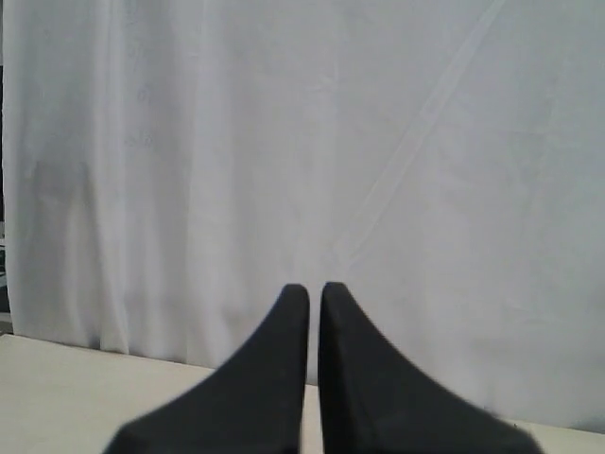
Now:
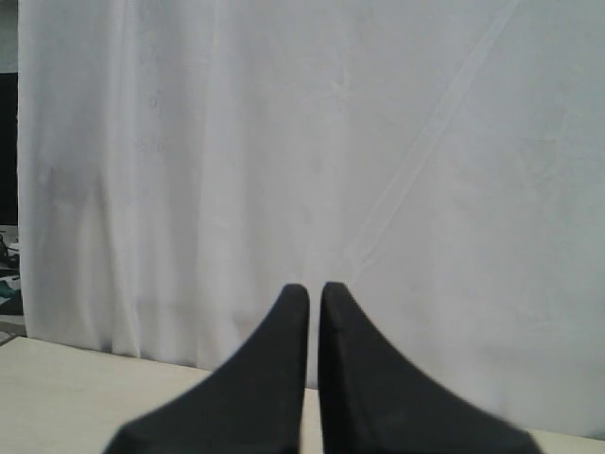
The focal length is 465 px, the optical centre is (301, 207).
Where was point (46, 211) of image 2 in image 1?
[32, 206]
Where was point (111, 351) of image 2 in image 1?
[99, 347]
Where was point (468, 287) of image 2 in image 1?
[457, 281]
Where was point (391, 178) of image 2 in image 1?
[381, 173]
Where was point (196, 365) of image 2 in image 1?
[185, 361]
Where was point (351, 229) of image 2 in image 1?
[341, 224]
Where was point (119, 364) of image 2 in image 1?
[108, 361]
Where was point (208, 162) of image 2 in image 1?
[197, 157]
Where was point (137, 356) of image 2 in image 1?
[126, 352]
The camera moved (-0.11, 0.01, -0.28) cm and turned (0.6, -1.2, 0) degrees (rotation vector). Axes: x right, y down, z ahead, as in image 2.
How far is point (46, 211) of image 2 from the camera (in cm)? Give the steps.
Match in image 1: (32, 206)
Lens distortion: small
Corrected for the turn = (32, 206) rotated by (-0.6, 1.2, 0) degrees = (45, 211)
Disparity in x = 45 − 46 = -1 px, too small to triangulate
Depth by eye ≈ 86.0 cm
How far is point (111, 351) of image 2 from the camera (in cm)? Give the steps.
Match in image 1: (99, 347)
Lens distortion: small
Corrected for the turn = (99, 347) rotated by (-0.6, 1.2, 0) degrees = (110, 351)
Disparity in x = 110 − 111 = -1 px, too small to triangulate
Depth by eye ≈ 88.9 cm
